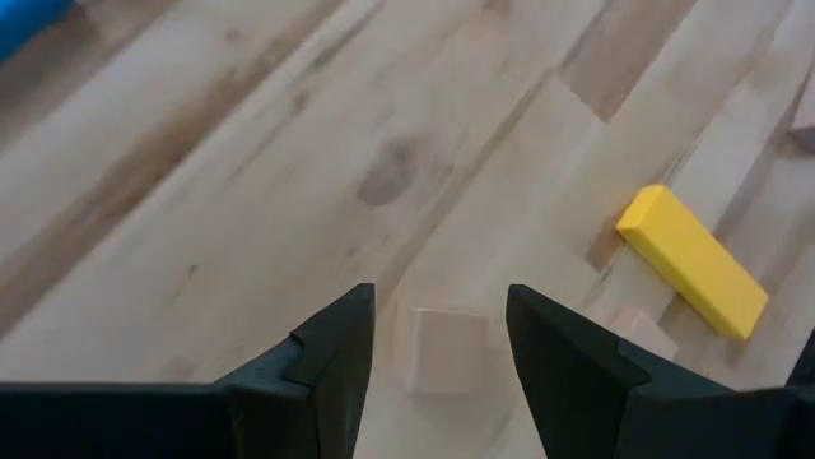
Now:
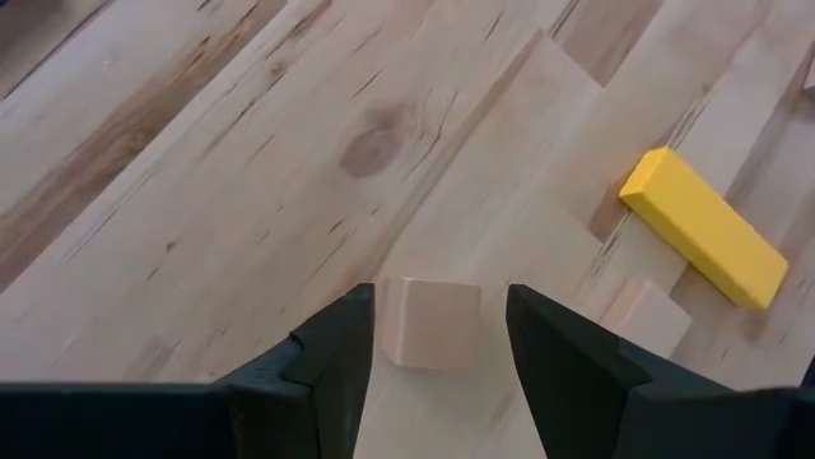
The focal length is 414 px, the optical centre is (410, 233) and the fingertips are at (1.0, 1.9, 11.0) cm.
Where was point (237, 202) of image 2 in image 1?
[258, 227]
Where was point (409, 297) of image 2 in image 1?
[421, 327]
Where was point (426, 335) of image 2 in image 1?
[437, 363]
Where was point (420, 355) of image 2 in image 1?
[430, 380]
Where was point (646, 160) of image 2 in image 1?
[641, 195]
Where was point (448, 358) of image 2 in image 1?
[457, 385]
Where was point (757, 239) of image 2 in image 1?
[740, 272]
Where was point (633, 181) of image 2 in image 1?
[629, 215]
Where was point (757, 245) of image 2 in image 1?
[740, 278]
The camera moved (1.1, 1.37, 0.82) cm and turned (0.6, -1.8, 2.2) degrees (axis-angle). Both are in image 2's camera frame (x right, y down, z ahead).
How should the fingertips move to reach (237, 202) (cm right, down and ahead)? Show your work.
Match in image 1: (258, 227)
Lens distortion: small
Without the rotation = (258, 227) rotated by (-0.6, 1.8, -2.2) degrees = (273, 237)
Disparity in x = 273 − 237 = 36 px
Pixels from centre = 273 − 410 = -137 px
Depth = (focal length × move right − pixels from centre × move ahead) ÷ disparity = (414 × 1.1 − (-137) × 0.82) ÷ 36 = (455.4 − (-112.34)) ÷ 36 = 567.74 ÷ 36 = 15.8 cm
Right of the camera = (x − centre x) × depth ÷ focal length = (237 − 410) × 15.8 ÷ 414 = -6.6 cm
Down from the camera = (y − centre y) × depth ÷ focal length = (202 − 233) × 15.8 ÷ 414 = -1.2 cm
Offset = (right, down, depth) − fingertips = (-6.6, -1.2, 15.8) − (1.0, 1.9, 11.0) = (-7.6, -3.1, 4.8) cm
Between the fingers? no
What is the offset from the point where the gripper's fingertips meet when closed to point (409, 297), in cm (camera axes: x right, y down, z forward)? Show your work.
Match in image 1: (421, 327)
Lens distortion: small
Without the rotation = (421, 327) rotated by (-0.6, 1.8, -2.2) degrees = (438, 331)
Disparity in y = 331 − 297 = 34 px
Pixels from centre = 331 − 233 = 98 px
Depth = (focal length × move down − pixels from centre × move ahead) ÷ disparity = (414 × 1.37 − 98 × 0.82) ÷ 34 = (567.18 − 80.36) ÷ 34 = 486.82 ÷ 34 = 14.3 cm
Right of the camera = (x − centre x) × depth ÷ focal length = (409 − 410) × 14.3 ÷ 414 = 0.0 cm
Down from the camera = (y − centre y) × depth ÷ focal length = (297 − 233) × 14.3 ÷ 414 = 2.2 cm
Offset = (right, down, depth) − fingertips = (0.0, 2.2, 14.3) − (1.0, 1.9, 11.0) = (-1.0, 0.3, 3.3) cm
Between the fingers? no
